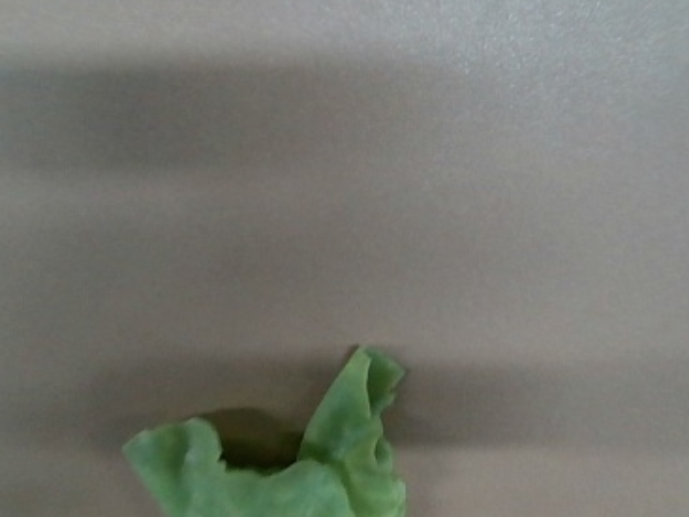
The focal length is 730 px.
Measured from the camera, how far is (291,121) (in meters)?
0.206

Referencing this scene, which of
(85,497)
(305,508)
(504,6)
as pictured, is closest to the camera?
(504,6)

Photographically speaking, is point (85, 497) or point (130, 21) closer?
point (130, 21)

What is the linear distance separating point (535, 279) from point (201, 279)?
100 mm

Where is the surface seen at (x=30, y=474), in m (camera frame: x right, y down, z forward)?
(-0.104, 0.072, 0.240)

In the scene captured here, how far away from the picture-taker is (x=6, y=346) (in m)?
0.228

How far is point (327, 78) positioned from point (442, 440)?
0.118 meters

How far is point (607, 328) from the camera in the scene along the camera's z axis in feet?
0.717

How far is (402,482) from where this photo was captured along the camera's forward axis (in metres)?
0.234

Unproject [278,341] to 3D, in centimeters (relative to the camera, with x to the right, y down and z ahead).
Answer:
(-2.0, 2.6, 22.4)

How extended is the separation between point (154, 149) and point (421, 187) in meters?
0.077

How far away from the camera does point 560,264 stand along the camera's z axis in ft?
0.702

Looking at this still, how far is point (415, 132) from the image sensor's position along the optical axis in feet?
0.675

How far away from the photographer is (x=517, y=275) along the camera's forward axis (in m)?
0.215

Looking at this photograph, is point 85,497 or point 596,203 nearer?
point 596,203

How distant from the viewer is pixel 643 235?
0.211 metres

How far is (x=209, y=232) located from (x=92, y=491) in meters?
0.099

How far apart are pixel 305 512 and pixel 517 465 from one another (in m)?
0.070

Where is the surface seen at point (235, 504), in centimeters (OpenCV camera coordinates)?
(-3.4, 7.6, 22.4)

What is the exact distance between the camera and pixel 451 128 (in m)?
0.205

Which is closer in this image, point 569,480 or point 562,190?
point 562,190

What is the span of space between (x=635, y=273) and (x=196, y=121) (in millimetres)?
136

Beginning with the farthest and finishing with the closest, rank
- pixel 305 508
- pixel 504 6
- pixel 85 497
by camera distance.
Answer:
pixel 85 497
pixel 305 508
pixel 504 6
